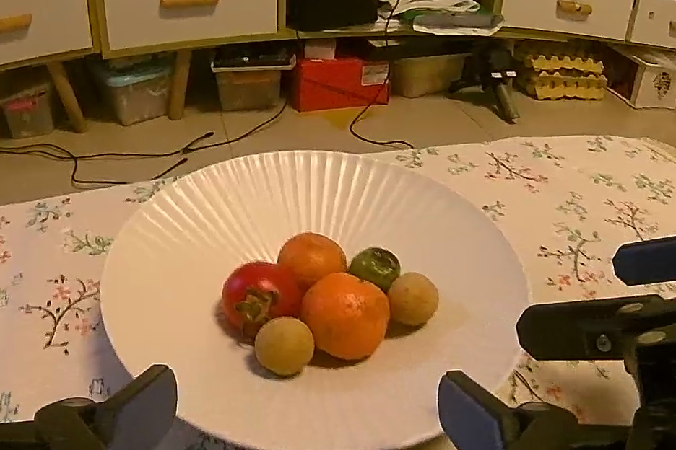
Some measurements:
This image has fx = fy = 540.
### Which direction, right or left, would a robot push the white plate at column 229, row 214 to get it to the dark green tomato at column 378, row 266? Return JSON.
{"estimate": "right"}

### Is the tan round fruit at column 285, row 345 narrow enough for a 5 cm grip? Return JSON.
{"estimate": true}

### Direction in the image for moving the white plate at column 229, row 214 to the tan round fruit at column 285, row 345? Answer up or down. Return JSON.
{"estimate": "down"}

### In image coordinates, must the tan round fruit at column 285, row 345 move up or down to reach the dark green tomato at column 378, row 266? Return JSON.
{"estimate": "up"}

